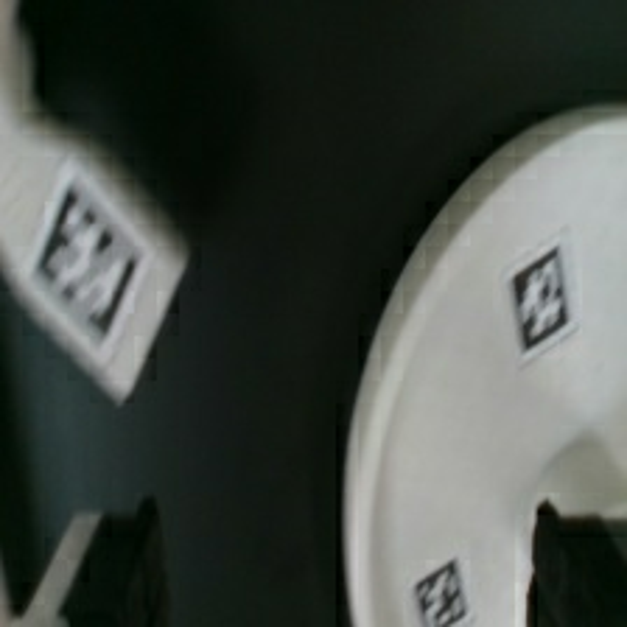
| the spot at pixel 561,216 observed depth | 165 mm. |
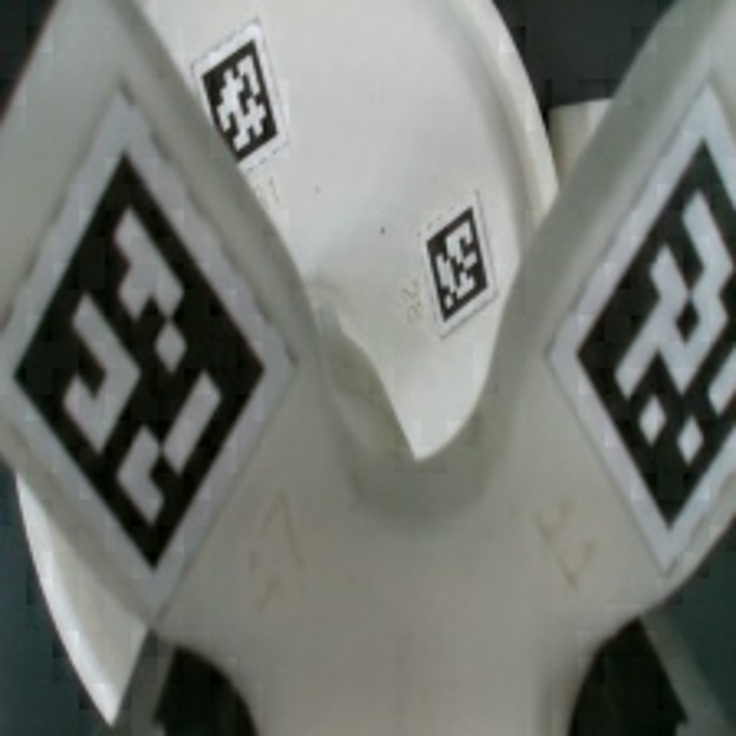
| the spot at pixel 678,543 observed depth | 67 mm. |
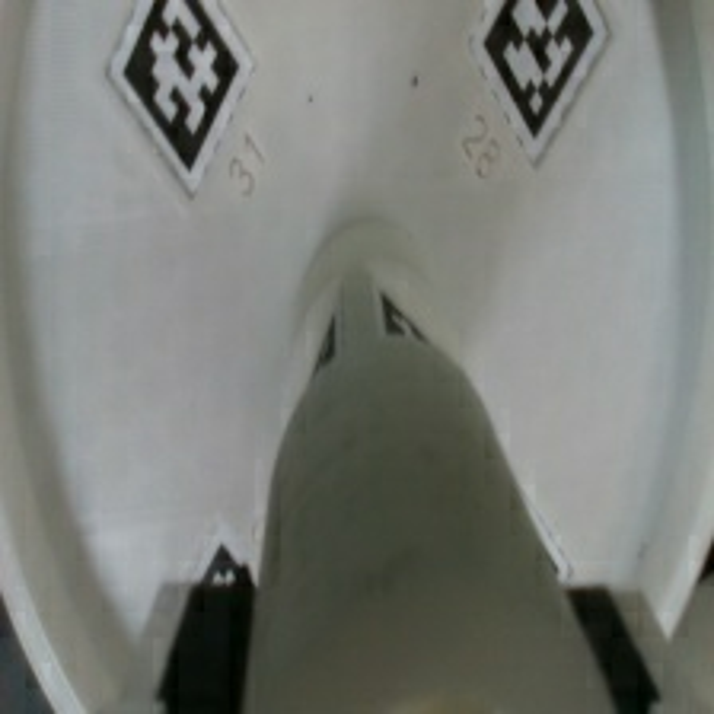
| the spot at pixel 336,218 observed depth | 134 mm. |
